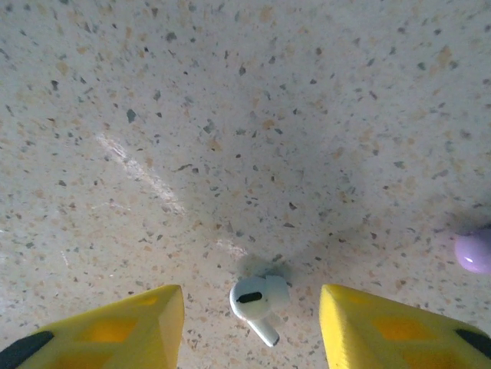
(1) Is the white earbud at (255, 295) the wrong answer to 'which is more to the left in this image, the white earbud at (255, 295) or the purple earbud at (472, 246)?'
Solution: No.
(2) Suppose the frame gets spun around a half turn. Would the white earbud at (255, 295) then be to the right or left of the purple earbud at (472, 246)?
Solution: Right.
